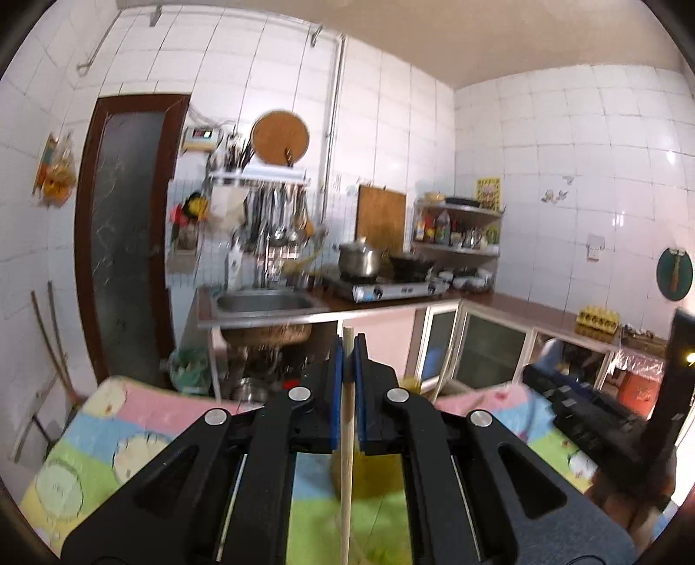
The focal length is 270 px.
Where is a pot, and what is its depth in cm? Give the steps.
Position in the image: (358, 260)
Opposite edges: (339, 256), (381, 258)
Apparent size = sqrt((381 - 339)**2 + (258 - 256)**2) = 42 px
True size ~ 23.0 cm
Distance from the camera = focal length * true size / apparent size = 270 * 23.0 / 42 = 147.9 cm
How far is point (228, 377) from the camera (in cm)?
145.7
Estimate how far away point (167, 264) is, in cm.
126.2
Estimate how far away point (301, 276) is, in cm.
159.4
